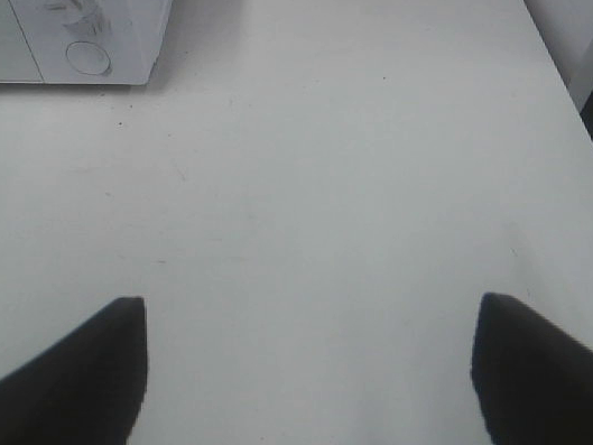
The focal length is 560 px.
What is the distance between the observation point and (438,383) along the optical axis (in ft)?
1.18

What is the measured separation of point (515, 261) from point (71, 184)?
1.157ft

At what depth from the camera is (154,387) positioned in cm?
36.2

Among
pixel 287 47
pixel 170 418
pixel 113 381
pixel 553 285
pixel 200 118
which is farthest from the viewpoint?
pixel 287 47

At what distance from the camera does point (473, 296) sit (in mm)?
397

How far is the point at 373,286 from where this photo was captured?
40.2 centimetres

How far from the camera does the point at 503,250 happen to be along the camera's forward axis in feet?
1.38

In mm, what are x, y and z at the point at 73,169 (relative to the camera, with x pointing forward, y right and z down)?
(470, -185, -44)

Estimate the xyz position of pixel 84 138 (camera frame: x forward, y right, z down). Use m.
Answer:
(0.492, -0.184, -0.074)

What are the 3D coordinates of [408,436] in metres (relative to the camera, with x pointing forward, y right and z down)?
(0.341, 0.067, 0.127)

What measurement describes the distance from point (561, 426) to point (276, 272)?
32.6 cm

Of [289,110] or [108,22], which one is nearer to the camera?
[108,22]

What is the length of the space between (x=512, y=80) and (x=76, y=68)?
0.41 meters

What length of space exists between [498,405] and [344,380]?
259mm

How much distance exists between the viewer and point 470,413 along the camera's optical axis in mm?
349

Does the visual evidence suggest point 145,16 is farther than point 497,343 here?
Yes

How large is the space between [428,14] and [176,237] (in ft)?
1.27

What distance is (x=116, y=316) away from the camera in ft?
0.35

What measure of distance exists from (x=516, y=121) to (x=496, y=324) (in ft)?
1.46

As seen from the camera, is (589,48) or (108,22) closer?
(108,22)

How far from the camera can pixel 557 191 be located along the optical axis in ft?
1.50

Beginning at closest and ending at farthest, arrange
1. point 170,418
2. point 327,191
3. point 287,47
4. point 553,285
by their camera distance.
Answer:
point 170,418 → point 553,285 → point 327,191 → point 287,47

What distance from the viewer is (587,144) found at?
1.608 ft
